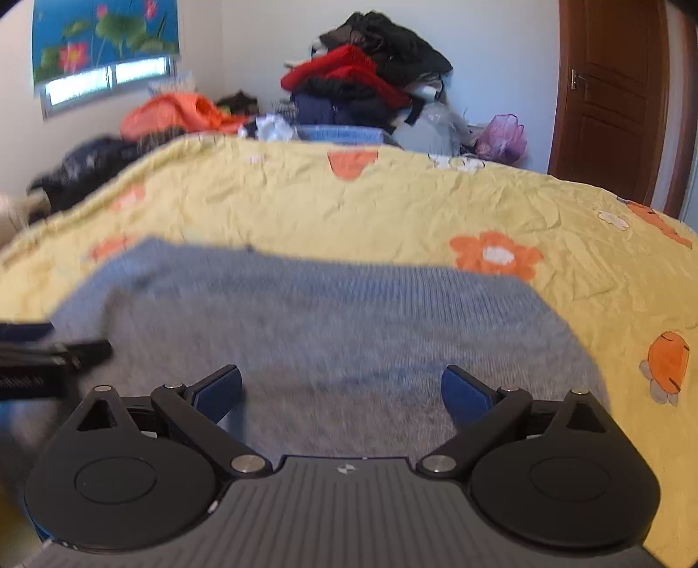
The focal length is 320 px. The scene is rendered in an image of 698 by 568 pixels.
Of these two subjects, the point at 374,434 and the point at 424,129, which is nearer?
the point at 374,434

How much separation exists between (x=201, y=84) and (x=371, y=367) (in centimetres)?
294.6

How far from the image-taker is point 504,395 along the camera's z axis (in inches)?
3.46

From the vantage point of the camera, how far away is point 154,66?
5.491 ft

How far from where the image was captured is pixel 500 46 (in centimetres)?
149.9

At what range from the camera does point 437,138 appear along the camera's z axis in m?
1.59

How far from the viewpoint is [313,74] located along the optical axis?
145.9 centimetres

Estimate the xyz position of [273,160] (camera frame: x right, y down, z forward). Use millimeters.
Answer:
(-125, -230, 530)

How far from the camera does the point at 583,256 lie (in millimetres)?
283

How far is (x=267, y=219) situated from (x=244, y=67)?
108.29 inches

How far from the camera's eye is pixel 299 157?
0.55 metres

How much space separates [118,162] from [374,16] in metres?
1.72

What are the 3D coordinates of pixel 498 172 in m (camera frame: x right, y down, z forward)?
(0.268, -0.208, 0.496)

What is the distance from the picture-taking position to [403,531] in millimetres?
39

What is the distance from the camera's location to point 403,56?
151.9 centimetres

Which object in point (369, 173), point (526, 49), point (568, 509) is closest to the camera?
point (568, 509)

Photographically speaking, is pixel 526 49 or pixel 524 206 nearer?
pixel 524 206

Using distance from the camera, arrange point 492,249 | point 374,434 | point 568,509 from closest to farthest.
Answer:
1. point 568,509
2. point 374,434
3. point 492,249

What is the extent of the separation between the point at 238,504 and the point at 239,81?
310.0 centimetres

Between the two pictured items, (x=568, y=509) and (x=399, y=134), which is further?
(x=399, y=134)

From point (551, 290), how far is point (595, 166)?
89.58 inches

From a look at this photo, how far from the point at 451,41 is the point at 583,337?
7.496 feet

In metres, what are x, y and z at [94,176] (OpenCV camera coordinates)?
(-0.549, -0.252, 0.520)
